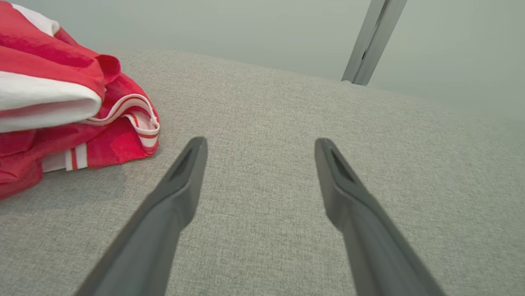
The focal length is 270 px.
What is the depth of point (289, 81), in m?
0.390
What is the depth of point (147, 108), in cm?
24.2
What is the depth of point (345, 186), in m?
0.081
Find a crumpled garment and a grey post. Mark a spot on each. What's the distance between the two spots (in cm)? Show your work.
Crumpled garment: at (11, 107), depth ≈ 13.9 cm
Grey post: at (385, 14), depth ≈ 60.4 cm
Difference in the image plane ≈ 50.3 cm
Depth difference = 60.4 − 13.9 = 46.5 cm
Total distance = √(difference in the image plane² + depth difference²) = √(50.3² + 46.5²) = 68.5 cm
